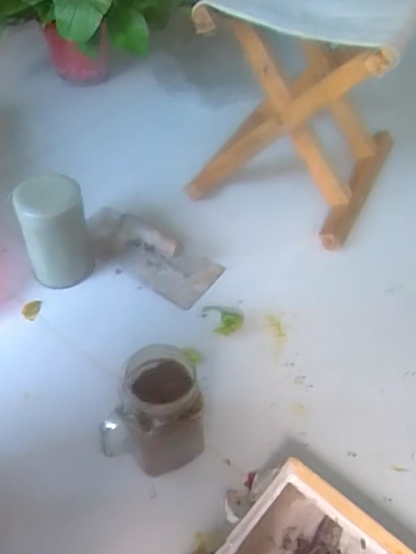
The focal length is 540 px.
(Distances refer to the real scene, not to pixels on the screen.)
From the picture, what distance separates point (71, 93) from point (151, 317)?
66.8cm

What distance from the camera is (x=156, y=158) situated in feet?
3.71

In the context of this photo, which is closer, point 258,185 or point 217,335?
point 217,335

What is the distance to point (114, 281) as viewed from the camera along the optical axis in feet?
2.51

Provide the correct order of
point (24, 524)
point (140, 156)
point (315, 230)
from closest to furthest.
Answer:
point (24, 524) → point (315, 230) → point (140, 156)

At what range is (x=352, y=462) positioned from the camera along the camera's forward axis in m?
0.59

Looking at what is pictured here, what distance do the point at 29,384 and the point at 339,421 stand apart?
364 millimetres

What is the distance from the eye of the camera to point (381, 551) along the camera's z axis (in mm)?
529

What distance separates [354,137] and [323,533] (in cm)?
73.6

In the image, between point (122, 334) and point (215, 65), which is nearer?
point (122, 334)

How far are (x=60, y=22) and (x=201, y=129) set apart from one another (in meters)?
0.37

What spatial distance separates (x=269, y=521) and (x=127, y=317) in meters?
0.30

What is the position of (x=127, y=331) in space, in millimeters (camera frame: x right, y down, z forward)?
(-103, 69, 688)

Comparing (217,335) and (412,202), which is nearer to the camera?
(217,335)

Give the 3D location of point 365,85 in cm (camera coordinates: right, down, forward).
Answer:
(34.9, -42.5, 117.6)

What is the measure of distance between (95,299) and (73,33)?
477 mm

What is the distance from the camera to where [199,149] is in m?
1.15

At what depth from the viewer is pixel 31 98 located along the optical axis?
111.7cm

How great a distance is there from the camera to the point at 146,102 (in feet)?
3.72

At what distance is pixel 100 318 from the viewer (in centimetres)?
70.3

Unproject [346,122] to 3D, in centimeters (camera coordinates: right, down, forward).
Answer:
(26.3, -29.4, 101.2)

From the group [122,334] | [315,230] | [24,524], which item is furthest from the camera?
[315,230]

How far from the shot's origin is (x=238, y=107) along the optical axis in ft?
3.79
